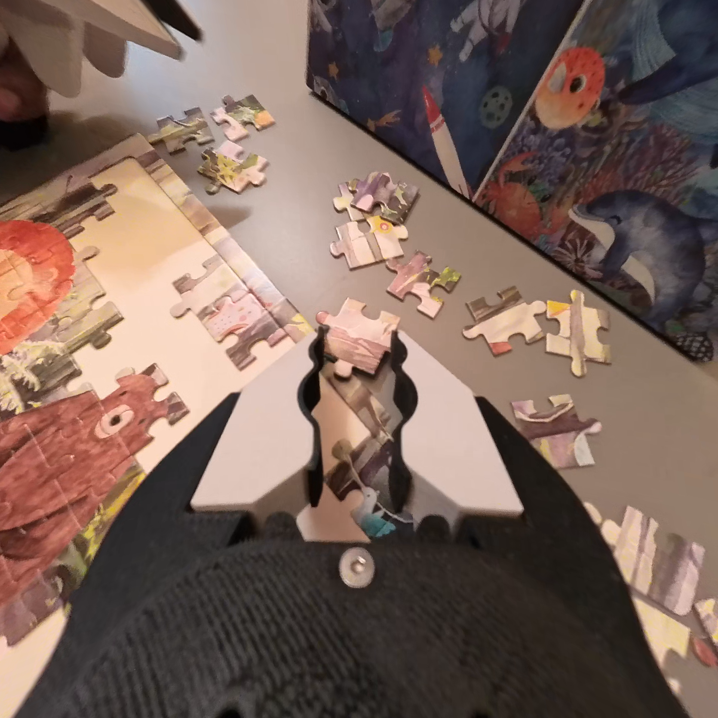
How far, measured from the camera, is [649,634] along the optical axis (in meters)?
0.125

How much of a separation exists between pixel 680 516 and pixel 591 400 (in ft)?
0.200

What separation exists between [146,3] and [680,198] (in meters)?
0.251

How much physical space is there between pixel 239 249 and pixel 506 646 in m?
0.196

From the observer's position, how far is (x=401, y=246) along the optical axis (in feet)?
0.598

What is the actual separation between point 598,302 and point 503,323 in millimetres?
58

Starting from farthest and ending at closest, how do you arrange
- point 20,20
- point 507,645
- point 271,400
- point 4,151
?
point 4,151 → point 20,20 → point 271,400 → point 507,645

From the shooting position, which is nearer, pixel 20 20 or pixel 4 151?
pixel 20 20

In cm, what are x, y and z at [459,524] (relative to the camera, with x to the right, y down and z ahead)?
(2.1, 3.5, 6.4)

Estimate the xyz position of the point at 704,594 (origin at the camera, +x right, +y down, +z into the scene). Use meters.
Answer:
(0.149, 0.101, 0.130)

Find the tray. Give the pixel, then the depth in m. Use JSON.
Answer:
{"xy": [155, 217], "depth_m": 0.186}

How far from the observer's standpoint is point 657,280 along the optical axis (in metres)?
0.151

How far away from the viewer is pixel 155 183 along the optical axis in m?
0.194

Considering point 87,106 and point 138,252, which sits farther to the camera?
point 87,106

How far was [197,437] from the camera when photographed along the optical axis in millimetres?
78

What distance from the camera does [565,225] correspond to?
0.163 meters

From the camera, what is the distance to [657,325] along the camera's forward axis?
0.162m

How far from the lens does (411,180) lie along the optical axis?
0.647ft
